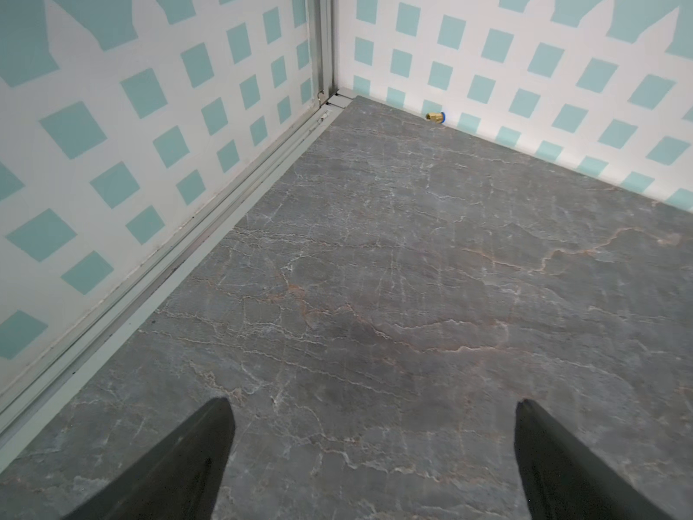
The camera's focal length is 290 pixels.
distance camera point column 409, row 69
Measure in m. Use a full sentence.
The camera sees point column 409, row 69 at a depth of 0.447m.
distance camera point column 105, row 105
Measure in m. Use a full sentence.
The camera sees point column 105, row 105 at a depth of 0.265m.
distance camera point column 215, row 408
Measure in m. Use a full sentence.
The camera sees point column 215, row 408 at a depth of 0.099m.
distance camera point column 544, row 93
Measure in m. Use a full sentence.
The camera sees point column 544, row 93 at a depth of 0.371m.
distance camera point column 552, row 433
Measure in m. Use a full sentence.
The camera sees point column 552, row 433 at a depth of 0.075m.
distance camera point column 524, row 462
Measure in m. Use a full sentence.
The camera sees point column 524, row 462 at a depth of 0.087m.
